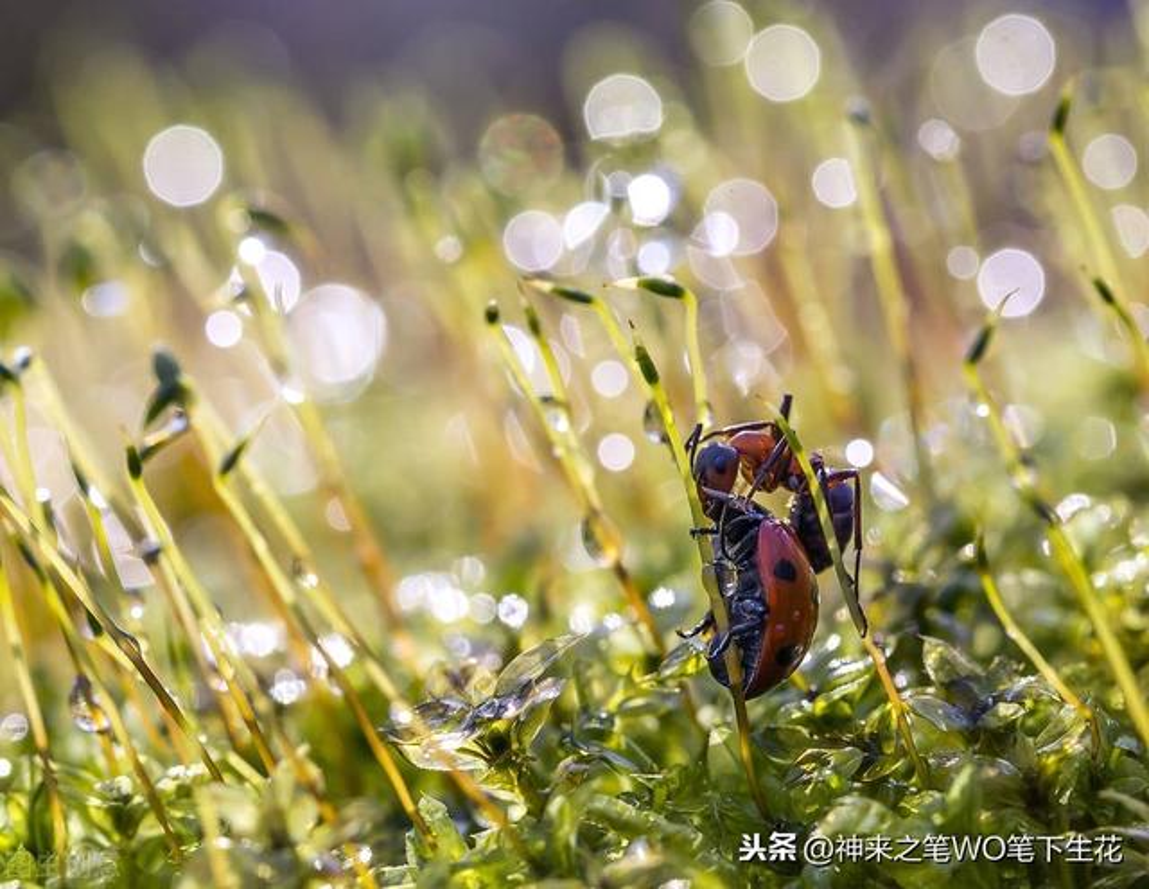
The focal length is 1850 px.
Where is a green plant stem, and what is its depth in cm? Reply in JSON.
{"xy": [695, 507], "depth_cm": 6.8}
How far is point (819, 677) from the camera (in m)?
0.08
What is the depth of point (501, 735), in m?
0.07
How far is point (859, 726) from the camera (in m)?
0.07
